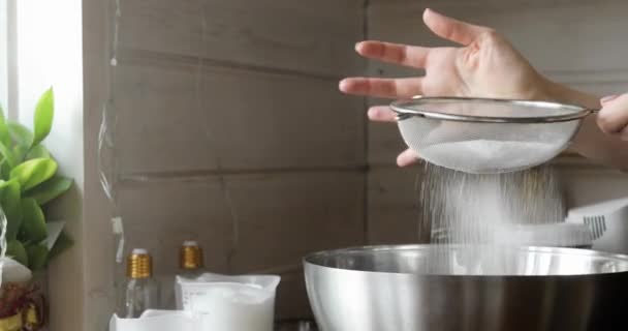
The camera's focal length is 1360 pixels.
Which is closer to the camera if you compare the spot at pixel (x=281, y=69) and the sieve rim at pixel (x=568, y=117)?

sieve rim at pixel (x=568, y=117)

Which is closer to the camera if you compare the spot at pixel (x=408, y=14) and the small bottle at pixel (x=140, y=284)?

small bottle at pixel (x=140, y=284)

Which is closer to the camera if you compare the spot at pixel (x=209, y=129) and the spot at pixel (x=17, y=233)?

spot at pixel (x=17, y=233)

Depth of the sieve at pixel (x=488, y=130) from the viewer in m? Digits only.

1.25

